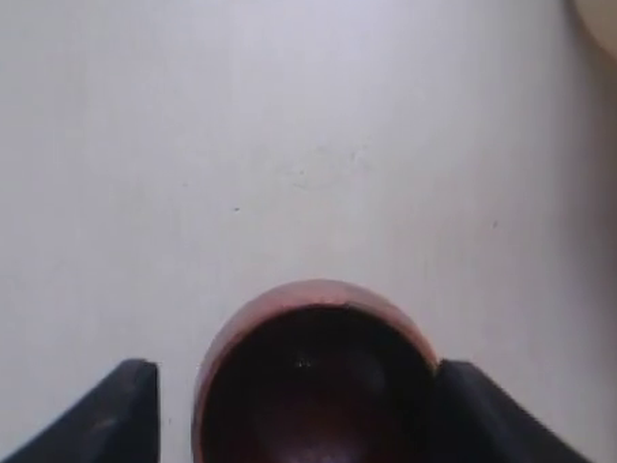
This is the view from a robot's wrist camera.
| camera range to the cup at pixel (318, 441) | 228 mm. |
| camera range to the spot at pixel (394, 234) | 248 mm. |
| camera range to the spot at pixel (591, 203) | 248 mm. |
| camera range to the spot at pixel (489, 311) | 244 mm. |
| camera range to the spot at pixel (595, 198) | 249 mm. |
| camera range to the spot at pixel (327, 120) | 254 mm. |
